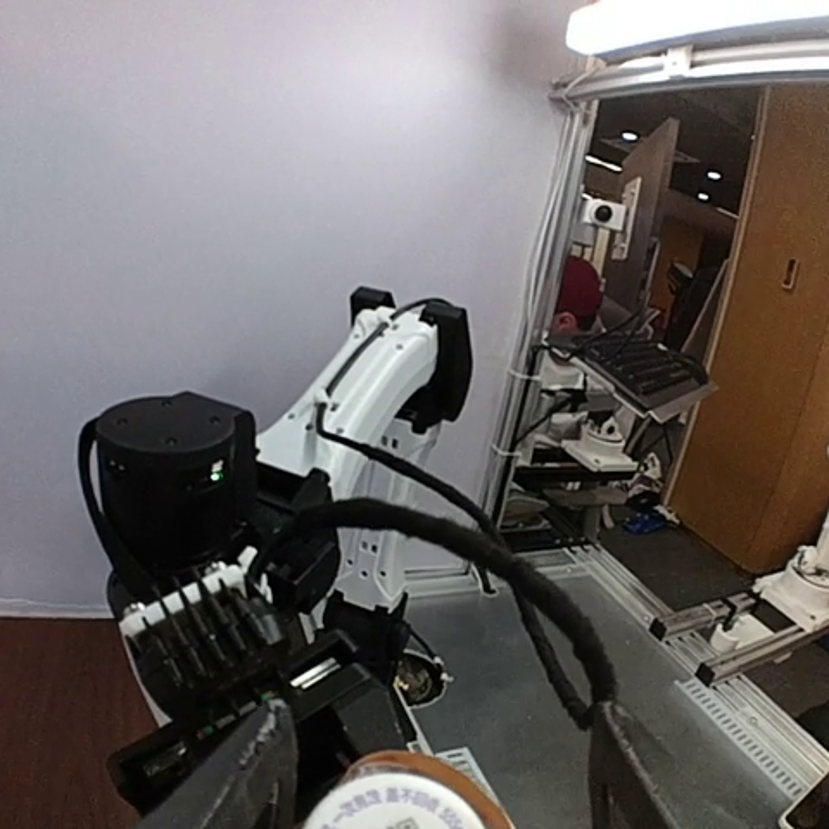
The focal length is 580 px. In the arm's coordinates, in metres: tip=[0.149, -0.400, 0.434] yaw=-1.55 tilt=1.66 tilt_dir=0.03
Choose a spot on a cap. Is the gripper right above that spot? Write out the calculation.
Cap: at (389, 803)
Spot straight below the gripper: below the picture
Offset right in the picture ≈ -0.008 m
Offset up in the picture ≈ -0.019 m, ignoring height (the point only appears above the landing spot because of the viewpoint)
Picture right, in the arm's axes = (cos(yaw), sin(yaw)) = (cos(-1.55), sin(-1.55)) = (0.021, -1.000)
Picture up, in the arm's axes = (-sin(yaw), cos(yaw)) = (1.000, 0.021)
Move = offset right × picture right + offset up × picture up = -0.008 × (0.021, -1.000) + (-0.019) × (1.000, 0.021) = (-0.019, 0.008) m
New position = tip + move = (0.149, -0.400) + (-0.019, 0.008) = (0.130, -0.392) m
Length of the move = √((-0.019)² + 0.008²) = 0.021 m
Lined up (within 0.02 m)? 0.021 ≥ 0.02, so no
